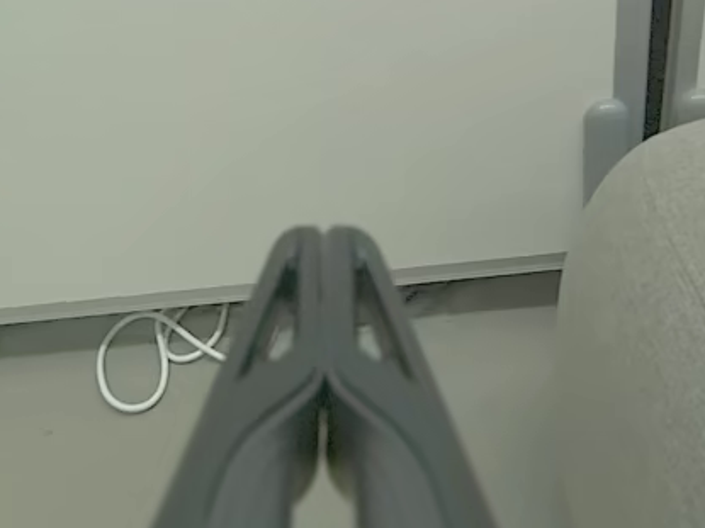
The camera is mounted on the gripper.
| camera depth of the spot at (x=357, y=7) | 707 millimeters |
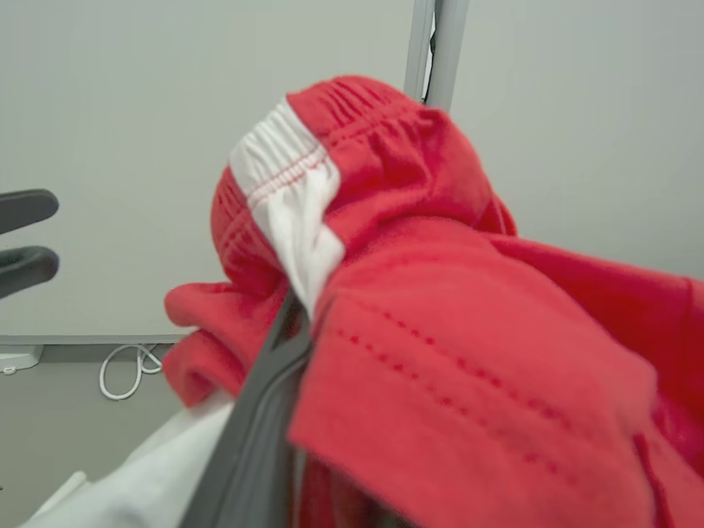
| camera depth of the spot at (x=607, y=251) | 832 millimeters |
